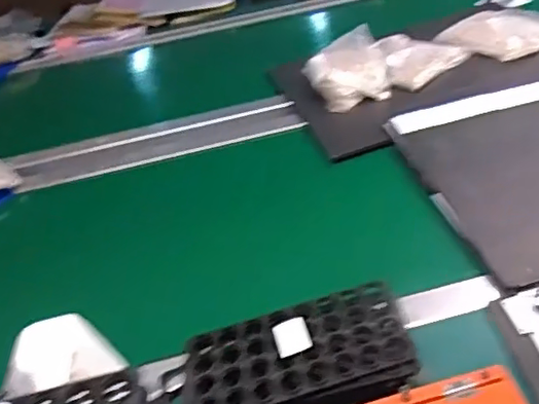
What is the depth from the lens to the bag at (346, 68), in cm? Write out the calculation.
Edge pixels: (315, 90), (383, 53)
Real span parallel to the image plane ≈ 12.6 cm
Apparent span = √((383 − 315)² + (90 − 53)²) = 77 px
Focal length ≈ 620 px
Distance from the camera = focal length × real span ÷ apparent span = 620 × 12.6 ÷ 77 = 101.5 cm
